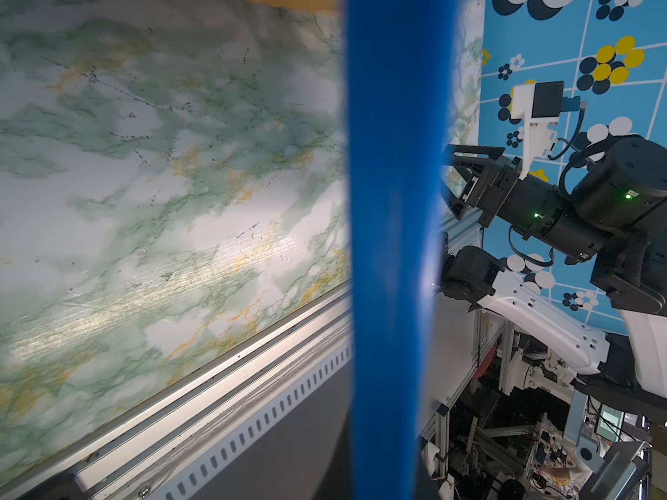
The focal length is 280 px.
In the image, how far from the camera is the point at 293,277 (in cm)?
37.9

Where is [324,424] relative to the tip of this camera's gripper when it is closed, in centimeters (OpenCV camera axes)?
(-2.3, 22.2, 38.6)

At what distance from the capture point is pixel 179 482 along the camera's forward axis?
34.1 centimetres

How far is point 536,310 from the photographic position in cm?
41.7

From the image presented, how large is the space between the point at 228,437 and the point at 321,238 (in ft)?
0.83

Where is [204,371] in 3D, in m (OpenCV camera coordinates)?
(-0.136, 0.121, 0.332)

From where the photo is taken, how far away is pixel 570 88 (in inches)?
20.17

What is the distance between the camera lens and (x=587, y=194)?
23.2cm

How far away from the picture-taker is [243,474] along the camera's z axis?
39.6cm

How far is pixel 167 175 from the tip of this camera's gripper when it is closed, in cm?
25.6

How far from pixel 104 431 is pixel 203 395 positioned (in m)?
0.08

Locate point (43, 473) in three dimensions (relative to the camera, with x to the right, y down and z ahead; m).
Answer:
(-0.225, 0.164, 0.266)

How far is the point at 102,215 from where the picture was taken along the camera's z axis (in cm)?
24.7

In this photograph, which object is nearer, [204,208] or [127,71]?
[127,71]

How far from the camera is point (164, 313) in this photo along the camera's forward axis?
293 mm

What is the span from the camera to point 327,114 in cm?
35.7

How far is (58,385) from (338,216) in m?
0.30

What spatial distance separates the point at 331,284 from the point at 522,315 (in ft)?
1.02

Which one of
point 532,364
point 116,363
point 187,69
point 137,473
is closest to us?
point 187,69

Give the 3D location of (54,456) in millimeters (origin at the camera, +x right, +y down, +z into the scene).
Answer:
(-221, 155, 269)

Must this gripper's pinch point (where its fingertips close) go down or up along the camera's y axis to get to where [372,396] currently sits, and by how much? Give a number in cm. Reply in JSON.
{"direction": "up", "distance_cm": 2.1}

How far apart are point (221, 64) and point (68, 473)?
0.36 meters

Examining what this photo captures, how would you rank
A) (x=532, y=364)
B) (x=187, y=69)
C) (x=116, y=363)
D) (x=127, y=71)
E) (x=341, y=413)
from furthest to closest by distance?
(x=532, y=364) → (x=341, y=413) → (x=116, y=363) → (x=187, y=69) → (x=127, y=71)

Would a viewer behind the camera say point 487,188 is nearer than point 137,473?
Yes

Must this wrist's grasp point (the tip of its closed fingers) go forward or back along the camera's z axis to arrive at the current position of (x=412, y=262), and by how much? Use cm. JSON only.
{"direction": "back", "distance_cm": 5.3}

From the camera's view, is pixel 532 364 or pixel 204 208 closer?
pixel 204 208

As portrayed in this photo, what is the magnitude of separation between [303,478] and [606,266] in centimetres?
50.9
